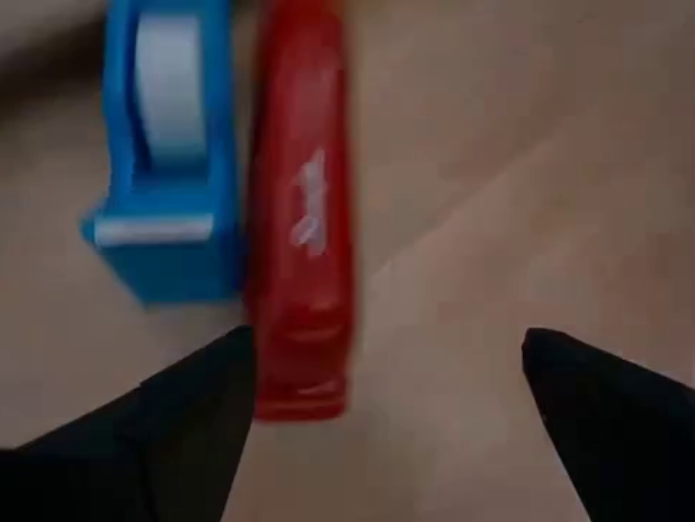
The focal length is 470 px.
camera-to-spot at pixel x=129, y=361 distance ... 171mm
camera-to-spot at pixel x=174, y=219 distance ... 132mm
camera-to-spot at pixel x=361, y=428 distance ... 179mm
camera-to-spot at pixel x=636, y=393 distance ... 72mm
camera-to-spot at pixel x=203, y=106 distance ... 145mm
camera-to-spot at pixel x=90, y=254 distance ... 181mm
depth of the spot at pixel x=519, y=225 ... 220mm
